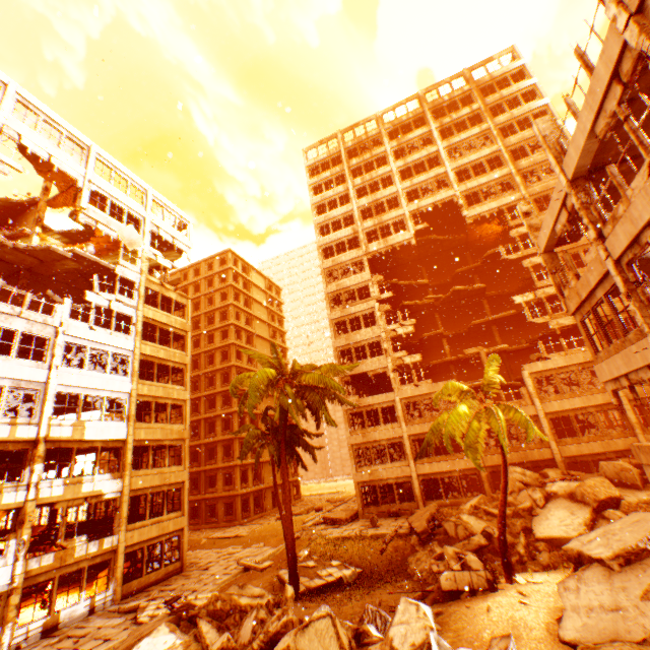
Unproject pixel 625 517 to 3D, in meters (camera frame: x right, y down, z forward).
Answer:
(10.18, 6.53, 11.02)

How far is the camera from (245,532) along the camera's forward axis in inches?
1210

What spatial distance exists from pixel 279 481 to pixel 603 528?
131ft

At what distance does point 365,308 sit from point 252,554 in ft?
72.5

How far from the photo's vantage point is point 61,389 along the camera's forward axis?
1841cm

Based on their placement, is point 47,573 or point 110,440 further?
point 110,440

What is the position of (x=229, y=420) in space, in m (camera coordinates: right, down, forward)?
(-13.72, 13.72, 46.47)

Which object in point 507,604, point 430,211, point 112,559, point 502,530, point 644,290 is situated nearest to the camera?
point 644,290

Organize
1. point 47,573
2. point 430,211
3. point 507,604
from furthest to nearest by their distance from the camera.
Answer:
1. point 430,211
2. point 47,573
3. point 507,604

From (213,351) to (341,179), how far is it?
28.2 m

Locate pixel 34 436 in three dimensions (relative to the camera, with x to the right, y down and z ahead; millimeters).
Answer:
(-14843, 5673, 16578)

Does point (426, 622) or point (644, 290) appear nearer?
point (426, 622)

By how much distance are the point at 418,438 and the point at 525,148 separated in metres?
28.3

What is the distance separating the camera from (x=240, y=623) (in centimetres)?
970

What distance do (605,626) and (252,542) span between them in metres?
26.0

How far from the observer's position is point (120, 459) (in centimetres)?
2044

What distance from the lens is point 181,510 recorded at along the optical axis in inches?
922

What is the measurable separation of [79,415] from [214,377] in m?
24.6

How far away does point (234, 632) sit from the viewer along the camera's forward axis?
8945 mm

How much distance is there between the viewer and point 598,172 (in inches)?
429

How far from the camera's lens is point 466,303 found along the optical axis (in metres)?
35.1

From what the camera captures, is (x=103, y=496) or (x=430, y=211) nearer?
(x=103, y=496)

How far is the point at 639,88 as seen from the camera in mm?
8320
